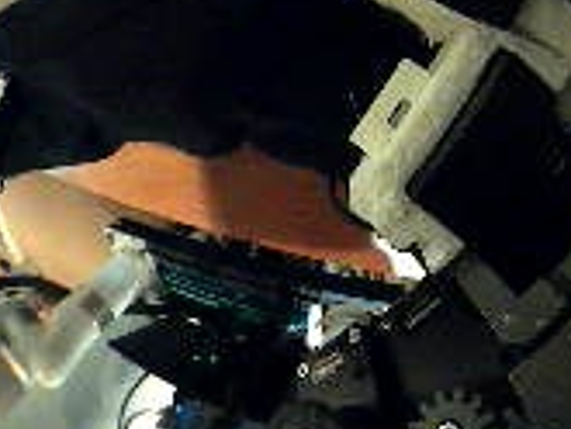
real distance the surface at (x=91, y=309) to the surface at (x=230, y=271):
0.27m
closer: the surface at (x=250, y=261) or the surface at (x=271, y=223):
The surface at (x=271, y=223)
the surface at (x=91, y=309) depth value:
0.40m
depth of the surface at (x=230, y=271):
0.45m
